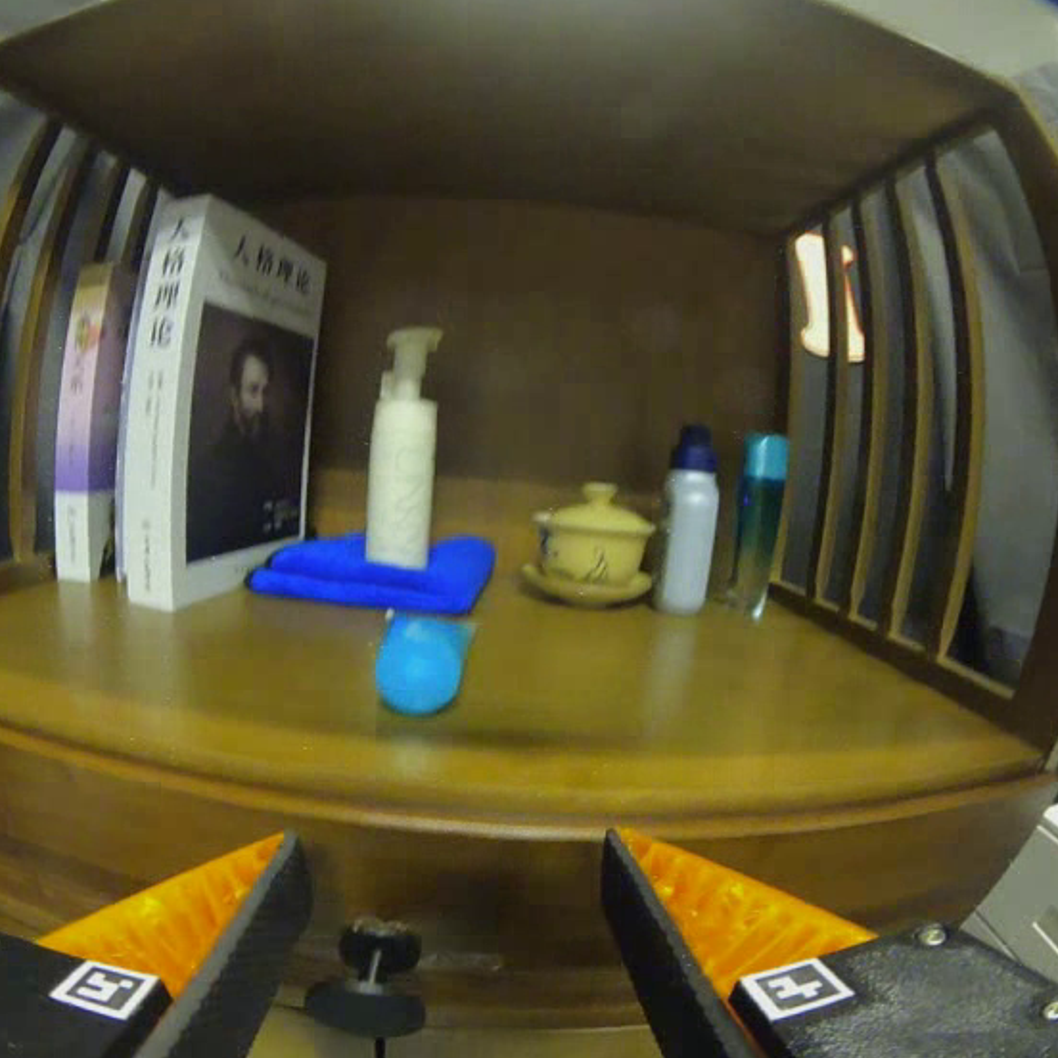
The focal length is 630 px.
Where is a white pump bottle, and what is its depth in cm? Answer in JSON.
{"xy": [401, 457], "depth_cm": 39.0}
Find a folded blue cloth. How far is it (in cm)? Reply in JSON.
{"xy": [376, 574], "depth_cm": 36.1}
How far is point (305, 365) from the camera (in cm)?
41.6
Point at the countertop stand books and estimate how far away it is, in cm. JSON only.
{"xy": [217, 399], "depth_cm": 32.5}
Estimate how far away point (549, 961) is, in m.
0.158
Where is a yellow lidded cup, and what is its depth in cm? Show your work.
Pixel: (591, 543)
Edges: (536, 538), (647, 550)
Size in pixels = √((647 - 536)² + (550 - 538)²) = 112 px
True size ≈ 7.1 cm
Depth = focal length · true size / size in pixels = 630 · 7.1 / 112 = 39.9 cm
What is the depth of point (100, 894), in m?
0.167
